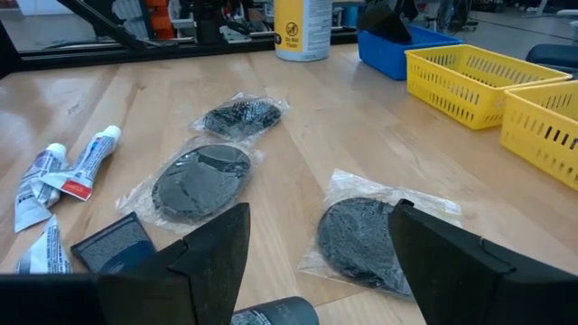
After a left-right flip of the picture, where would the white tube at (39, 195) sit relative to the grey disc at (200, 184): left or right? Right.
Working rightmost-first in the camera view, which should be grasped before the other, the grey disc or the white tube? The grey disc.
